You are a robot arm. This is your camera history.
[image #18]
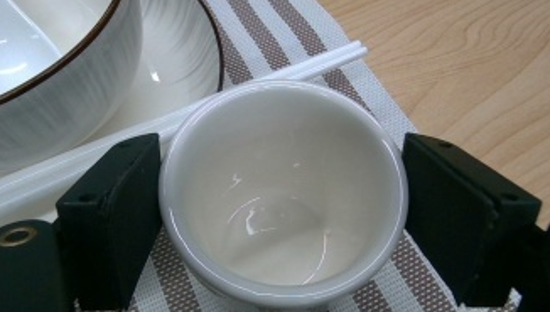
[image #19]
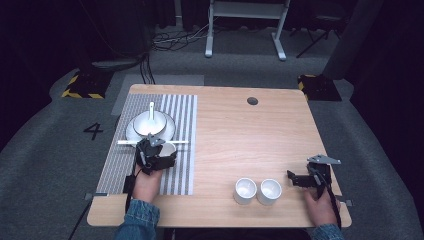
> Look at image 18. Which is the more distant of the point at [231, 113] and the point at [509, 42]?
The point at [509, 42].
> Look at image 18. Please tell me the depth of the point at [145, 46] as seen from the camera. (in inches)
Approximately 7.9 in.
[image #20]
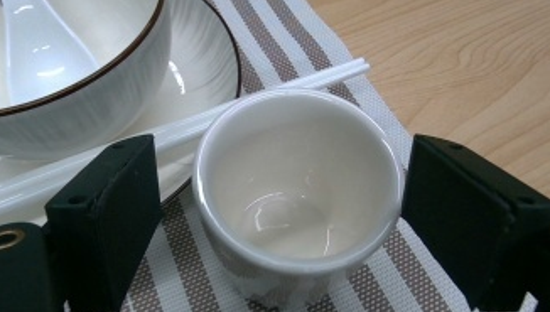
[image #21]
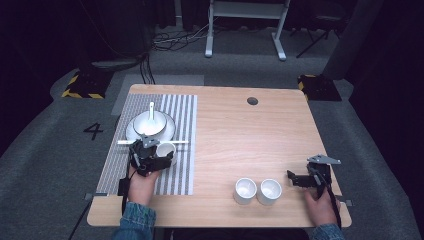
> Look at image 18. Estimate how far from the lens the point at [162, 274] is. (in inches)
Approximately 5.8 in.
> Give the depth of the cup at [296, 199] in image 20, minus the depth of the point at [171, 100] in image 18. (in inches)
-1.2 in.
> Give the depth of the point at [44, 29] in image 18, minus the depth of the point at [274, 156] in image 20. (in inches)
1.0 in.
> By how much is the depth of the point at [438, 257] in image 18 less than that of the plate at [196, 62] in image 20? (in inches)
4.7 in.
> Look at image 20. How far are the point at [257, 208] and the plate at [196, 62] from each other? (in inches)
Approximately 4.0 in.
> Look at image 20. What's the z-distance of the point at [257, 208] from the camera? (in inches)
Approximately 6.0 in.
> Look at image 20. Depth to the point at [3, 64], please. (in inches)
Approximately 6.6 in.
